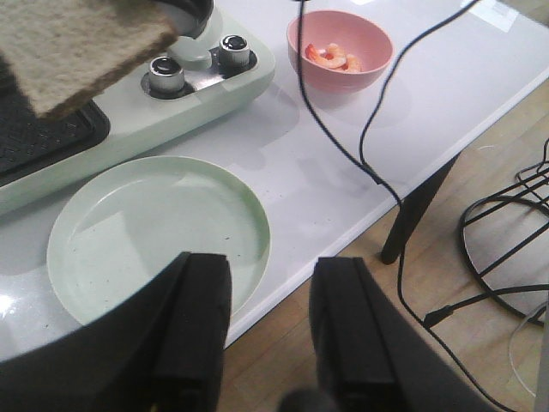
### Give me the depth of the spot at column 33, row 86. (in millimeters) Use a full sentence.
By my estimate, the spot at column 33, row 86 is 259 mm from the camera.

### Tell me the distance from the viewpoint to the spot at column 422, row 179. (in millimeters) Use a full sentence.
The range from the camera to the spot at column 422, row 179 is 475 mm.

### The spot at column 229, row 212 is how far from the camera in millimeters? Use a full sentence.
The camera is separated from the spot at column 229, row 212 by 406 mm.

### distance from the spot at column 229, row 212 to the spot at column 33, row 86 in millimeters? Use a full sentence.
The distance of the spot at column 229, row 212 from the spot at column 33, row 86 is about 199 mm.

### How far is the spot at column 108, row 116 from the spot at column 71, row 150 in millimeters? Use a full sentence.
Between the spot at column 108, row 116 and the spot at column 71, row 150, the distance is 48 mm.

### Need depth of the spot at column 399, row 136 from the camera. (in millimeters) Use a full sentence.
The spot at column 399, row 136 sits 515 mm from the camera.

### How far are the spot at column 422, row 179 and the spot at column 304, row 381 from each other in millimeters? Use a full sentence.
From the spot at column 422, row 179 to the spot at column 304, row 381 it is 772 mm.

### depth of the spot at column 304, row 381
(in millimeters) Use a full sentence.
Seen from the camera, the spot at column 304, row 381 lies at a depth of 1061 mm.

